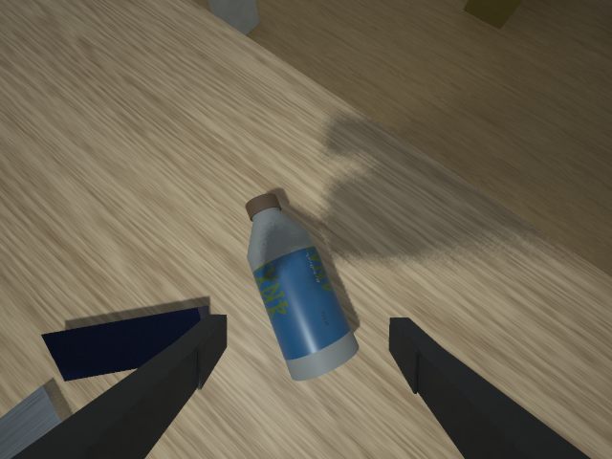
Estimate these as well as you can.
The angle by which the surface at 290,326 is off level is 27°.
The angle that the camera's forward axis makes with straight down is 13°.
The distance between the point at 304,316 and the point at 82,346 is 201 mm.
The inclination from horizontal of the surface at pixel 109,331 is 28°.
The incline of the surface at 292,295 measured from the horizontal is 6°.
